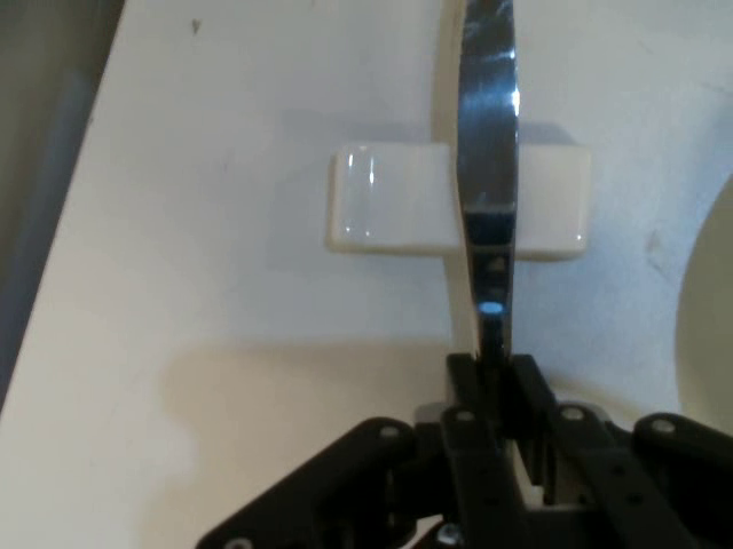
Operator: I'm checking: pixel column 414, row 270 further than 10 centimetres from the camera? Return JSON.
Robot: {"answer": true}
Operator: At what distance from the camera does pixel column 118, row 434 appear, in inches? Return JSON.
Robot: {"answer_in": 9}
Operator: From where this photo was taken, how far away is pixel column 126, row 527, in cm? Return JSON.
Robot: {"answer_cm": 22}
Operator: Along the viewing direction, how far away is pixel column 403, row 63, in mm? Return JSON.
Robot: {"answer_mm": 219}
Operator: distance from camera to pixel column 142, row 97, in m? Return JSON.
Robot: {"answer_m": 0.23}
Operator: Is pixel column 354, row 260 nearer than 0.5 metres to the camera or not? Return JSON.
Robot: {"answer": true}
